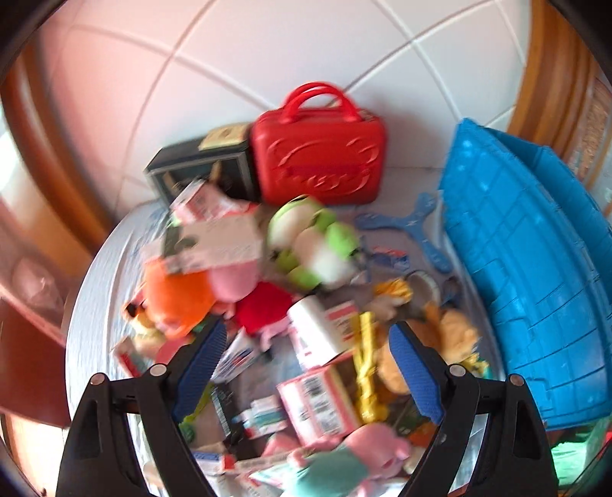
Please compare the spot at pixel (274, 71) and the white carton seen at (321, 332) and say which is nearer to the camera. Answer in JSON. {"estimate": "white carton seen at (321, 332)"}
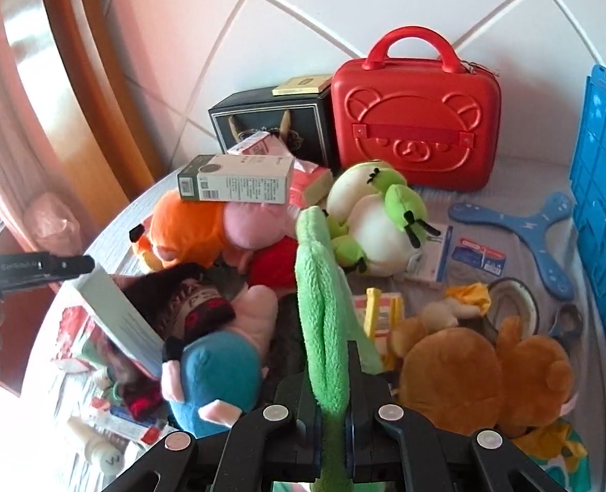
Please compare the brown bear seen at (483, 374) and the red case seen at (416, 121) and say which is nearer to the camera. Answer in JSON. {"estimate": "brown bear"}
